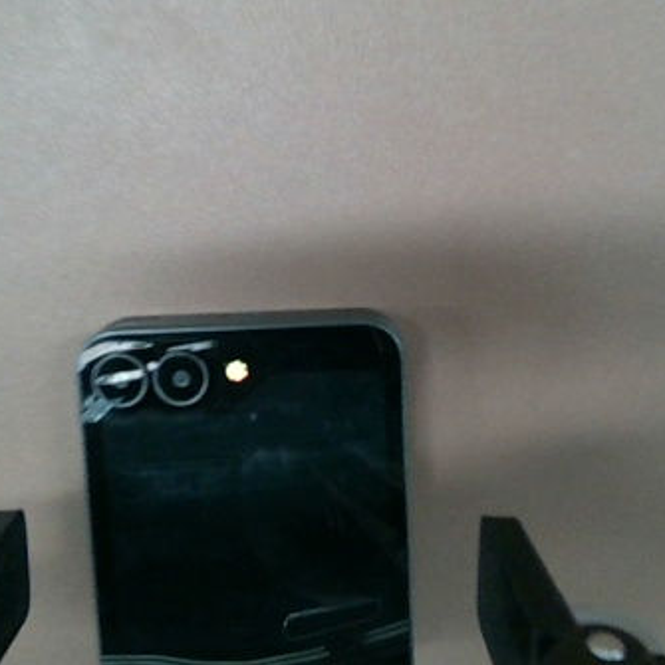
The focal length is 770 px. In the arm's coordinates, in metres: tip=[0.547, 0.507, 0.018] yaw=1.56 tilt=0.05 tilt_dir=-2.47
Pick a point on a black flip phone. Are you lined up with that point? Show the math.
Black flip phone: at (247, 469)
Where the gripper would land: (262, 522)
Error right in the picture ≈ -0.003 m
Error up in the picture ≈ 0.012 m
Picture right, in the arm's axes = (cos(yaw), sin(yaw)) = (cos(1.56), sin(1.56)) = (0.011, 1.000)
Picture up, in the arm's axes = (-sin(yaw), cos(yaw)) = (-1.000, 0.011)
Move = error right × picture right + error up × picture up = -0.003 × (0.011, 1.000) + 0.012 × (-1.000, 0.011) = (-0.012, -0.003) m
New position = tip + move = (0.547, 0.507) + (-0.012, -0.003) = (0.535, 0.504) m
Length of the move = √((-0.012)² + (-0.003)²) = 0.012 m
Lined up (within 0.02 m)? 0.012 < 0.02, so yes
